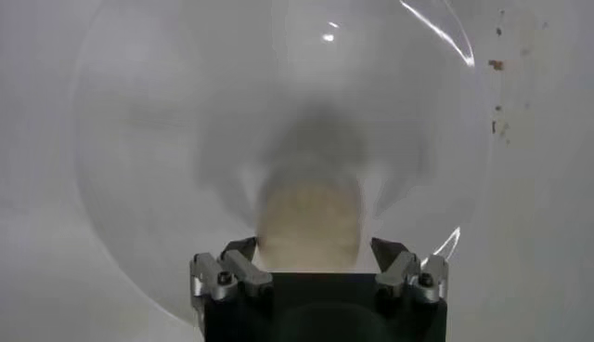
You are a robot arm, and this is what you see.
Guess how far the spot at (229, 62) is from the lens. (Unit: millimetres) about 238 millimetres
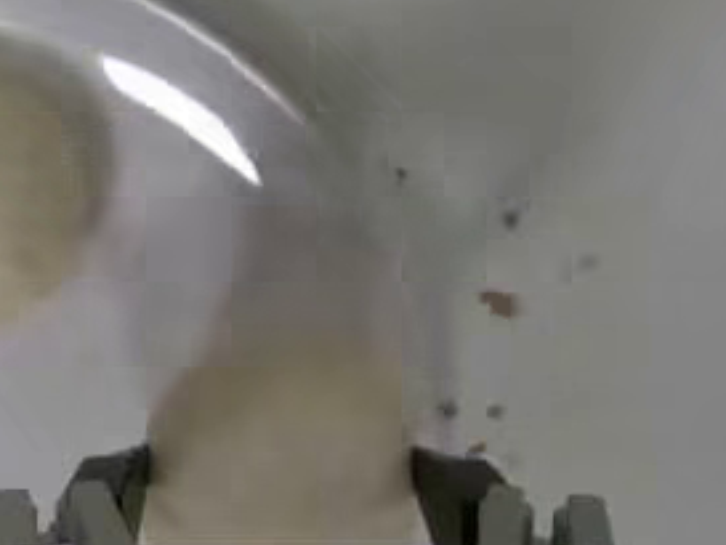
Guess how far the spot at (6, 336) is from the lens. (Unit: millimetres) about 290 millimetres
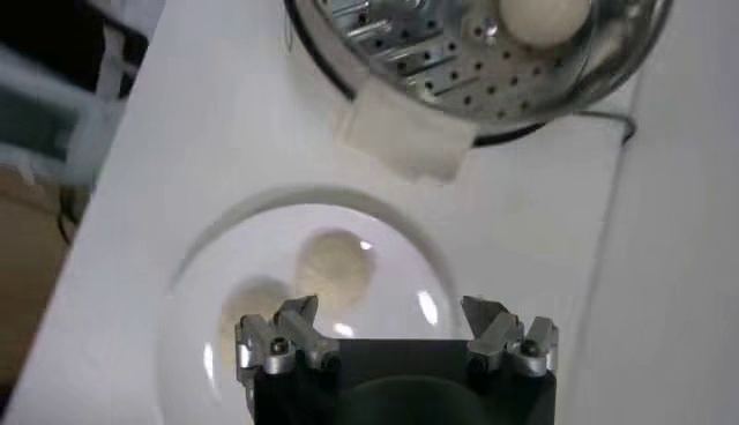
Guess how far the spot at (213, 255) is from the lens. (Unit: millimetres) about 386 millimetres
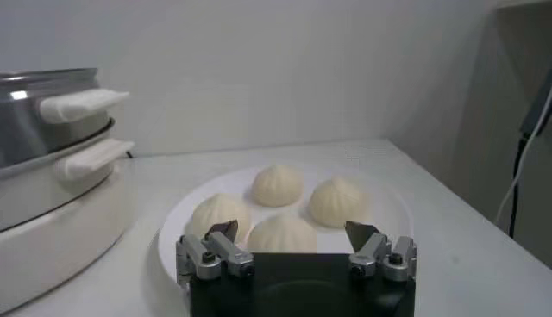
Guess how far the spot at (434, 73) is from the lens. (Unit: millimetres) about 634 millimetres
